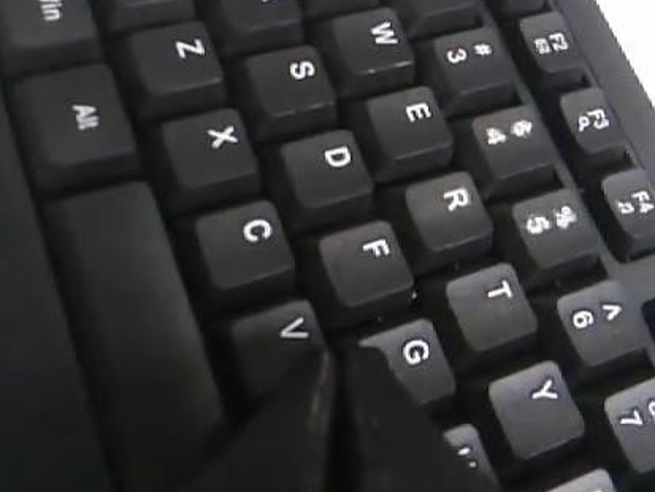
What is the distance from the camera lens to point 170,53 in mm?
144

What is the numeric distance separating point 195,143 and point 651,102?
99 millimetres

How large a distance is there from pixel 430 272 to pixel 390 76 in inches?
1.59

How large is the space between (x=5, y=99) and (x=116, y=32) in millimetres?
23

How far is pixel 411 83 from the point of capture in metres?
0.157

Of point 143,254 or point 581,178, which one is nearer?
point 143,254

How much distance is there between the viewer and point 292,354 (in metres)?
0.130

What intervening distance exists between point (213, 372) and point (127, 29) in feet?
0.217

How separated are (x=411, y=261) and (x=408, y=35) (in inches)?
1.95

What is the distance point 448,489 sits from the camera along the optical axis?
0.251 feet

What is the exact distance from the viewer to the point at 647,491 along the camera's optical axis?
0.138m

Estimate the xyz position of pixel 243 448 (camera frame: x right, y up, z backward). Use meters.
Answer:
(-0.009, -0.022, -0.085)

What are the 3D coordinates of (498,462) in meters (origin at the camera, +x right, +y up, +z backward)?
(0.029, -0.036, -0.133)

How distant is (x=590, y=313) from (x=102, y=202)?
3.53 inches

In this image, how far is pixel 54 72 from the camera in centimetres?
13.9

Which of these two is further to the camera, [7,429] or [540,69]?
[540,69]

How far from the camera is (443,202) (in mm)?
146

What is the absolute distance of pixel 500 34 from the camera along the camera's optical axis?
166 millimetres

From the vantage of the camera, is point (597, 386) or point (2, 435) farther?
point (597, 386)

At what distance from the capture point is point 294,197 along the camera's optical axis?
0.139 metres

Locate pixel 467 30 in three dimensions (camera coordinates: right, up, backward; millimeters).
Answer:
(29, 44, -161)
